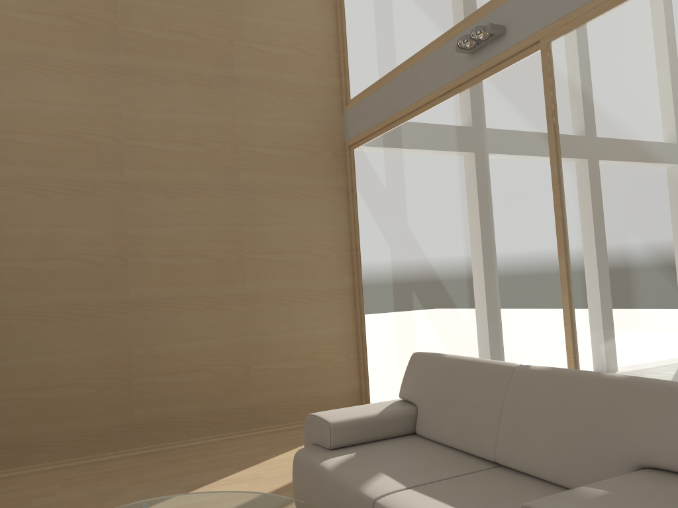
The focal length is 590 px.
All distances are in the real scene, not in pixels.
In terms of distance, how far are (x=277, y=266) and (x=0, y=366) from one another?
2346 millimetres

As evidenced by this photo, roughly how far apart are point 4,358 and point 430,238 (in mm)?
3386

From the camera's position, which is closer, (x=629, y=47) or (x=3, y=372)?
(x=629, y=47)

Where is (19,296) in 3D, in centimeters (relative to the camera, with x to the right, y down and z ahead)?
(-246, 32, 453)

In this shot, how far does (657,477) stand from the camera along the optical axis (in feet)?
6.07

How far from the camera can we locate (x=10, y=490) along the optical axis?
403 cm

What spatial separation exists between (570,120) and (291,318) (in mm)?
3088

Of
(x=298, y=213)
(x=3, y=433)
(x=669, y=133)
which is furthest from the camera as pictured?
(x=298, y=213)

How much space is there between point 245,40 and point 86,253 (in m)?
2.44

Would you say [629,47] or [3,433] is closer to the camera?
[629,47]

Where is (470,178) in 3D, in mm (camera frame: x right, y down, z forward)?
(933, -534, 4169)

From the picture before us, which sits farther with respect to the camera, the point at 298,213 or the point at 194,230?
the point at 298,213

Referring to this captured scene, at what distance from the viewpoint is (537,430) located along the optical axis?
7.78 feet

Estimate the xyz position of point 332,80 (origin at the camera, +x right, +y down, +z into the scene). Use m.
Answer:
(-0.06, -1.74, 5.87)

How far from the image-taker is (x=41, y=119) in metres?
4.70

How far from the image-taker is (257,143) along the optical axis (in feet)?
17.9

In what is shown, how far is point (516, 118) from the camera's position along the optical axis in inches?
147

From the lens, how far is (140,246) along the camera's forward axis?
4.94 m

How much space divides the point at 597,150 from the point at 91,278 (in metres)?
3.83

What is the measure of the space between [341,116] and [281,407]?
288cm

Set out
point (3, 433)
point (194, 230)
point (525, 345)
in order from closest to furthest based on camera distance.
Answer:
point (525, 345) → point (3, 433) → point (194, 230)

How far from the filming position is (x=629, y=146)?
2981 mm

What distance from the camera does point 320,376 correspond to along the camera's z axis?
5.55 meters
